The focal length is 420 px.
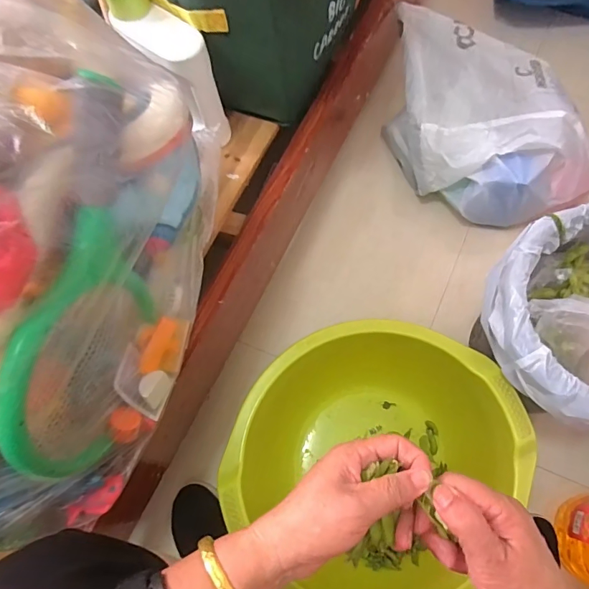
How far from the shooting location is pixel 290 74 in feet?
2.268

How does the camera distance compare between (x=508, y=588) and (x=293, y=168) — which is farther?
(x=293, y=168)

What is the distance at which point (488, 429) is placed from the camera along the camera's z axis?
56.9 centimetres

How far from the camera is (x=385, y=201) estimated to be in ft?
3.001

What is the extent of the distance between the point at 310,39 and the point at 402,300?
448mm

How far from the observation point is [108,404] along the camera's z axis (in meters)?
0.435

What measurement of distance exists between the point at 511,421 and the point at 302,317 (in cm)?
42.3

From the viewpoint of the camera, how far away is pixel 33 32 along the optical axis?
1.182 feet

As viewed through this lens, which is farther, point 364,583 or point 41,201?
point 364,583

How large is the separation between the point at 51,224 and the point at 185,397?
302 millimetres

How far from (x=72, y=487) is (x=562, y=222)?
667 mm

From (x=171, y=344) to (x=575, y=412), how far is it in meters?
0.483

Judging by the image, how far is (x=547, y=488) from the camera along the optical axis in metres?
0.712

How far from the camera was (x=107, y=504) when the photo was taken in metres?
0.481

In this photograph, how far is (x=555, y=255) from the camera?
0.582m

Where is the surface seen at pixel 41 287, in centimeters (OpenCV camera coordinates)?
(-21.2, -0.1, 39.4)

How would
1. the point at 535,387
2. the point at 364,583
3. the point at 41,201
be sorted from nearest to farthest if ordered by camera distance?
the point at 41,201, the point at 535,387, the point at 364,583

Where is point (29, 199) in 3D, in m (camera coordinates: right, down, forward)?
(-0.207, -0.070, 0.379)

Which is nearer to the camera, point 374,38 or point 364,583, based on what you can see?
point 364,583

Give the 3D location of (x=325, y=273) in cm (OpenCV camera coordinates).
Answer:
(6.8, -3.4, 85.1)

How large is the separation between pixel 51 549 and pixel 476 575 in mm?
312

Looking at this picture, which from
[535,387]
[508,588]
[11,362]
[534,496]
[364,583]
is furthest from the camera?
[534,496]

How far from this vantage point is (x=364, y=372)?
2.416 feet
